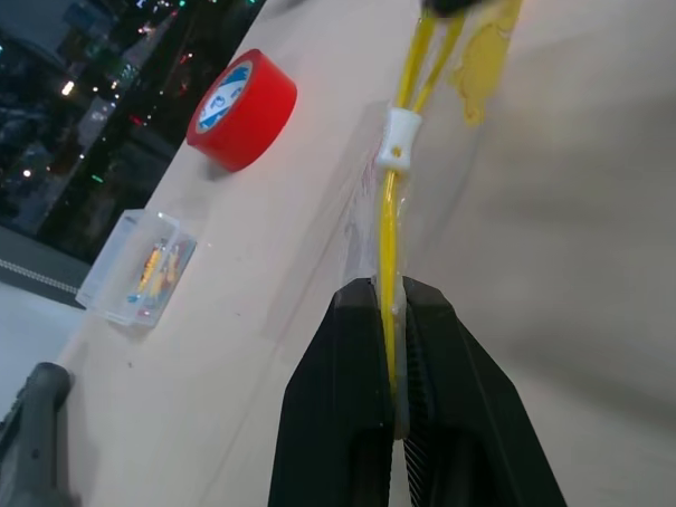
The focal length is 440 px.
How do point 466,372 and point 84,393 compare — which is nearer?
point 466,372

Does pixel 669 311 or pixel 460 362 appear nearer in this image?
pixel 460 362

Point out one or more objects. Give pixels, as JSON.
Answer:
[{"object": "clear plastic bag", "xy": [364, 233]}]

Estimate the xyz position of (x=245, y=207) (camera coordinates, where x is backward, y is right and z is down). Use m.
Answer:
(-0.369, -0.077, -0.039)

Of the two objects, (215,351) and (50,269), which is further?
(50,269)

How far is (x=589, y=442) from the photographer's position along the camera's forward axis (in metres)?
0.128

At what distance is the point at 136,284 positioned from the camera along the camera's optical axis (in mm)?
424

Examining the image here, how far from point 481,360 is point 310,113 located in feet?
1.088

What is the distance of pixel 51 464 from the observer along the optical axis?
34.6 cm

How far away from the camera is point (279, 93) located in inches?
15.31

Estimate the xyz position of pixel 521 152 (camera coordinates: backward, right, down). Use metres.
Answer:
(-0.195, 0.081, -0.045)

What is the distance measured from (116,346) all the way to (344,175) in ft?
0.919

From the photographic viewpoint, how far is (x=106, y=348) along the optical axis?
42.6cm

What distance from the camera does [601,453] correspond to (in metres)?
0.125

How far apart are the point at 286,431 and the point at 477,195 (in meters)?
0.165

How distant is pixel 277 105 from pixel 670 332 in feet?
1.104

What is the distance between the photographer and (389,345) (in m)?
0.075

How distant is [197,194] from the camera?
45.6 cm
